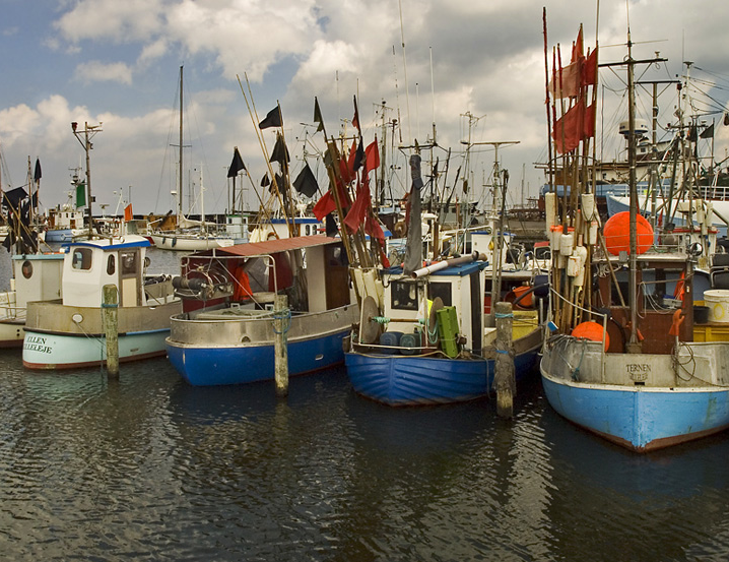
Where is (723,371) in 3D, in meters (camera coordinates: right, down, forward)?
(6.37, 1.60, 12.36)

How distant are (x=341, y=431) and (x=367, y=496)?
3.08 metres

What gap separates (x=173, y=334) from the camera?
57.3 ft

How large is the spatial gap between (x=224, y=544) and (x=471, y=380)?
7220 mm

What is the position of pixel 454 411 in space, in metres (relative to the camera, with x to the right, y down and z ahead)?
(1.94, 2.79, 15.02)

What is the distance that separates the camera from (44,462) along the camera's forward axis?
41.2 feet

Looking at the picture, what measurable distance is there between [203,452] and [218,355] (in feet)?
13.3

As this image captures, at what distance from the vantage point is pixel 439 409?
1511 centimetres

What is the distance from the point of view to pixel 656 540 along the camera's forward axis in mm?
9396

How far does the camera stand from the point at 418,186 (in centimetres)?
1639

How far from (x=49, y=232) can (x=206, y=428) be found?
212 feet

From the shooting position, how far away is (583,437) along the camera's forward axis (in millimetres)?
13100

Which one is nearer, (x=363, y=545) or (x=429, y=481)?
(x=363, y=545)

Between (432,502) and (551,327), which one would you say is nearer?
(432,502)

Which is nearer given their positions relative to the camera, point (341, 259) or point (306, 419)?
point (306, 419)

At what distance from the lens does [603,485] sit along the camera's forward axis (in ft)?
36.4

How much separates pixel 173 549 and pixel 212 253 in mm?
10049

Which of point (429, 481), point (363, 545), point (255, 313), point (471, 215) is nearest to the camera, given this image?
point (363, 545)

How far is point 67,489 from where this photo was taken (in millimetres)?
11349

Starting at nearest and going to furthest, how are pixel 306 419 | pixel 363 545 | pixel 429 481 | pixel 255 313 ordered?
pixel 363 545 < pixel 429 481 < pixel 306 419 < pixel 255 313

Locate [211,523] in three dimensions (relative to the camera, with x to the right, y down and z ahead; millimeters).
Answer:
(-2194, 3475, 10083)

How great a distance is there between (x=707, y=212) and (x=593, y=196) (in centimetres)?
1289

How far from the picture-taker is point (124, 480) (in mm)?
11718
